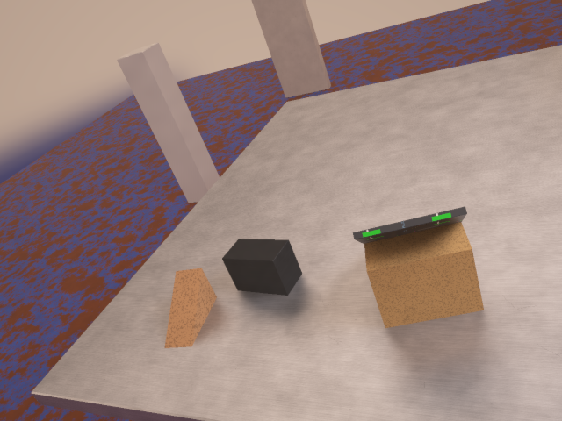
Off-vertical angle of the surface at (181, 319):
60°
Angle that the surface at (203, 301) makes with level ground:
90°
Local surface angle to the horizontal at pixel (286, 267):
90°
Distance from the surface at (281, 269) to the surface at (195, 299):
5.4 in
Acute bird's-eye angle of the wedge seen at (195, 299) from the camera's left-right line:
75°
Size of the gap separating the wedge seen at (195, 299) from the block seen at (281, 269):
1.4 in
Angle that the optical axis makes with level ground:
28°
